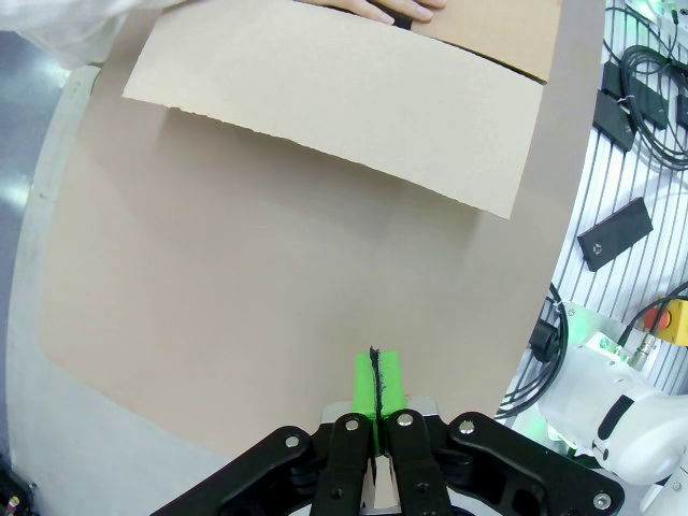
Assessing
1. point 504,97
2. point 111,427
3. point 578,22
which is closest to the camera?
point 504,97

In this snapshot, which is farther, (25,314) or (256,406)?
(25,314)

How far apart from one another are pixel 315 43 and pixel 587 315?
530 millimetres

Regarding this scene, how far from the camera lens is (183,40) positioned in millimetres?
286

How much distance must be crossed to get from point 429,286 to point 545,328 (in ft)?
0.781

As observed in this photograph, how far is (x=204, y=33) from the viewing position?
284 millimetres

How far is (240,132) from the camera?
1.275ft

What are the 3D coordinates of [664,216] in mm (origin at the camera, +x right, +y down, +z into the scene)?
(560, -76, 501)

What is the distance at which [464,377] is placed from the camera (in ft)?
1.289

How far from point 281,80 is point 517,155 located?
19.2 cm

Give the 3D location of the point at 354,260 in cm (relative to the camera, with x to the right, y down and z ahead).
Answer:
(1.4, 0.0, 39.1)

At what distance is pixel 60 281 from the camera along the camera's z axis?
1.362 feet

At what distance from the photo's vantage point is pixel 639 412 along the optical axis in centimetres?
31.3

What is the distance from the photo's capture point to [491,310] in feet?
1.268

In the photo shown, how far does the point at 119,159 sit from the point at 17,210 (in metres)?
1.575

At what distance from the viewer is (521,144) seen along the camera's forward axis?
26.9 centimetres

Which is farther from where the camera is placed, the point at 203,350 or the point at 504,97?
the point at 203,350

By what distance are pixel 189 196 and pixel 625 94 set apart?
26.38 inches

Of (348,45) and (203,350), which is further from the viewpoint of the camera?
(203,350)

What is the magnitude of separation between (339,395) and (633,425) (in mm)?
334

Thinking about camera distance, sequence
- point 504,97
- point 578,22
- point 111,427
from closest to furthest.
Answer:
point 504,97
point 578,22
point 111,427

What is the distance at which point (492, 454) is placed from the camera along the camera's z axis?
0.293 feet

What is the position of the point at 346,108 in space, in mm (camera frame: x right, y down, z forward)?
(5, -115, 277)
